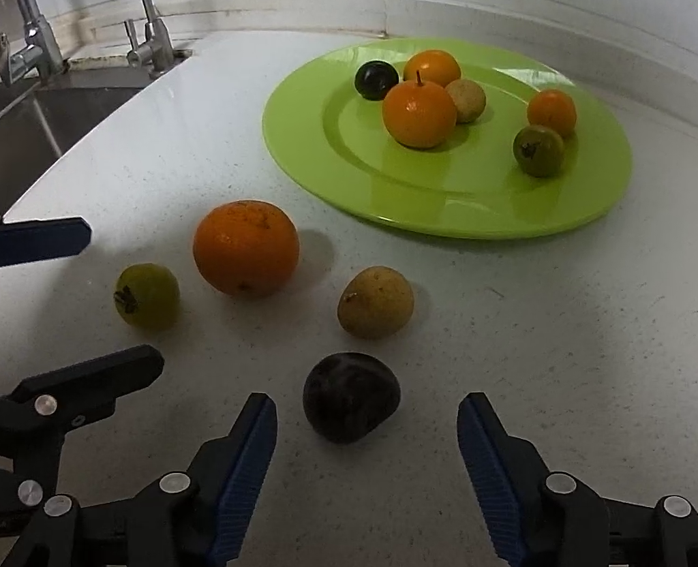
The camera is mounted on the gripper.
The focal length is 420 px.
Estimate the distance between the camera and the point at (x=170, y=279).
Approximately 15.9 cm.
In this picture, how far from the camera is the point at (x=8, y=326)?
Approximately 17.2 cm.
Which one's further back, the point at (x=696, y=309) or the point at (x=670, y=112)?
The point at (x=670, y=112).
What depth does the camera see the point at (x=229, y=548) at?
Approximately 6.7 cm.
